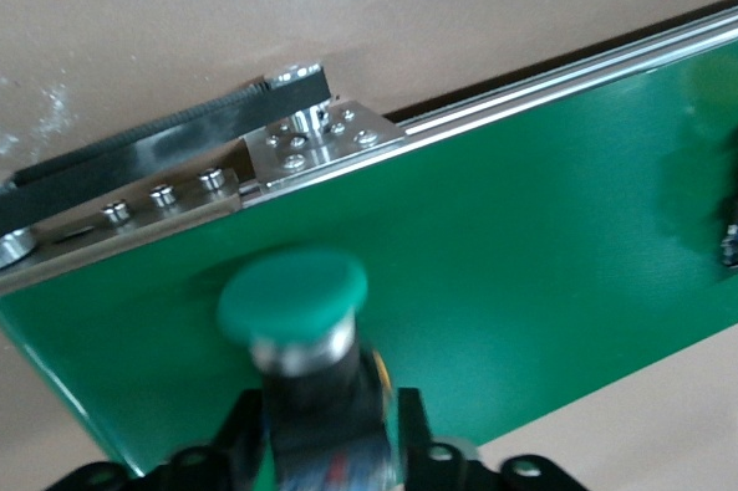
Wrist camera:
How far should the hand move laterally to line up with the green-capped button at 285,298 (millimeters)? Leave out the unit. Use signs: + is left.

12

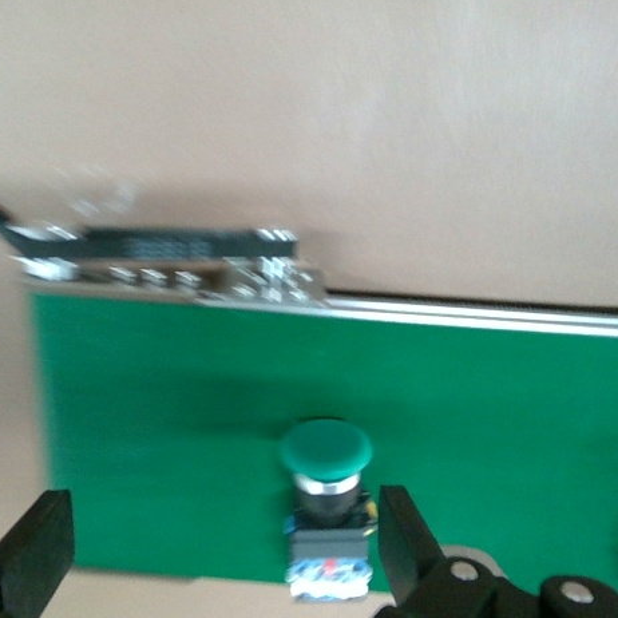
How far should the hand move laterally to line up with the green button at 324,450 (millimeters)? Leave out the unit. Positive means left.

-39

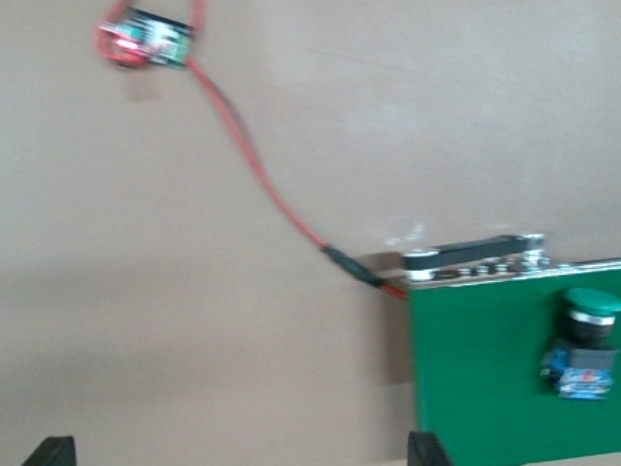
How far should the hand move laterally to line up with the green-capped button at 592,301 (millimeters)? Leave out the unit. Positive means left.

-241

